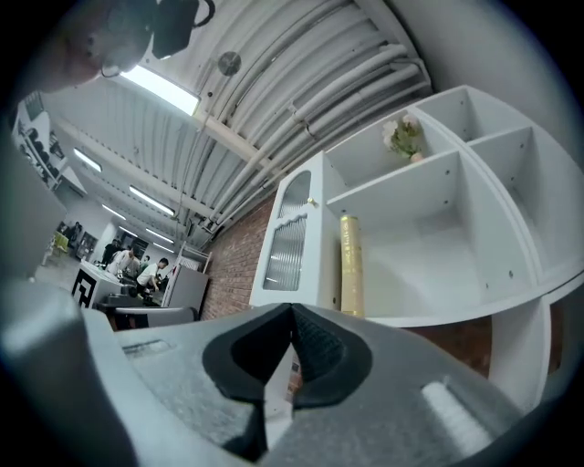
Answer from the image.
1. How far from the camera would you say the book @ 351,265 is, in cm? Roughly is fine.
27 centimetres
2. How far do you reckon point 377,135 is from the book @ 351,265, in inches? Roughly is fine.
23 inches
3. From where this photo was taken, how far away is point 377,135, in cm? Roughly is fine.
48 centimetres
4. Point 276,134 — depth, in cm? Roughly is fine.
115 centimetres
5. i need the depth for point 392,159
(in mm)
535 millimetres
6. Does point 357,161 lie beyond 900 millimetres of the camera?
Nope
